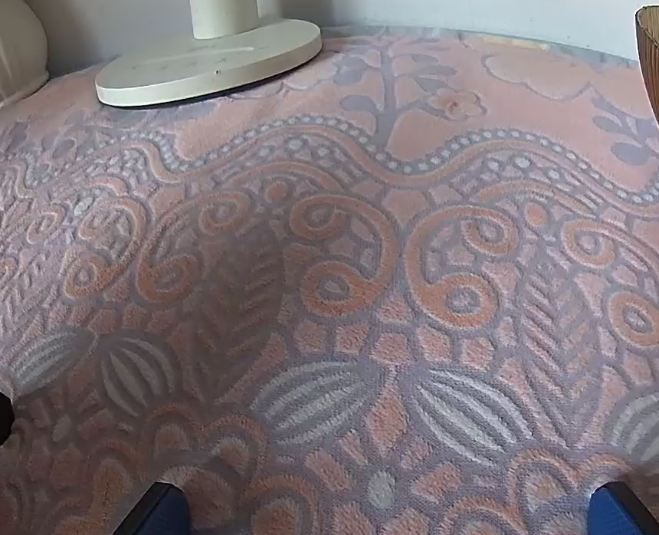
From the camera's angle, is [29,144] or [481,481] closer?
[481,481]

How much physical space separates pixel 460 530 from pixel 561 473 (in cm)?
3.0

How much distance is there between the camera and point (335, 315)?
0.140m

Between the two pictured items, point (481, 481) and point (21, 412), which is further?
point (21, 412)

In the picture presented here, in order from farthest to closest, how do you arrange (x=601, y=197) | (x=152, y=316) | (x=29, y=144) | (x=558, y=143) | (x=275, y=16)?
(x=275, y=16) → (x=29, y=144) → (x=558, y=143) → (x=601, y=197) → (x=152, y=316)

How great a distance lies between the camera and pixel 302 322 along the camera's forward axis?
139 mm

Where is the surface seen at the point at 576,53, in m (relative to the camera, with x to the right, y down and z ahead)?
(0.177, -0.171, 0.296)

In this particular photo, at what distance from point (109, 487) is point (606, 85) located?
1.024ft

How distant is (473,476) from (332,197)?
11.3 cm

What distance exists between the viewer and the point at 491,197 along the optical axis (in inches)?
6.76

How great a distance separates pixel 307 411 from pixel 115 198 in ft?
0.464

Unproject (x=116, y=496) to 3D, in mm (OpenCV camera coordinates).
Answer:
(-59, 57, 106)

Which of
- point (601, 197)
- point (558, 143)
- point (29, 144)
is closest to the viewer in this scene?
point (601, 197)

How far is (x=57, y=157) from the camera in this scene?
0.240 m

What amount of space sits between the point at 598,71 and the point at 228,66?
229 millimetres

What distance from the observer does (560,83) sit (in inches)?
9.22

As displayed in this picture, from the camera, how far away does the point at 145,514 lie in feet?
0.277

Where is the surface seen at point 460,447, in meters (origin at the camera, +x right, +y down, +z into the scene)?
(0.032, 0.044, 0.107)

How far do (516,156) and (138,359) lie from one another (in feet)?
0.547

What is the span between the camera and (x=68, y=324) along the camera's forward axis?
0.496 feet

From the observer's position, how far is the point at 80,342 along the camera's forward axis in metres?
0.145

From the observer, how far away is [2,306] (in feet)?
0.542

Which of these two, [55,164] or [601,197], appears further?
[55,164]
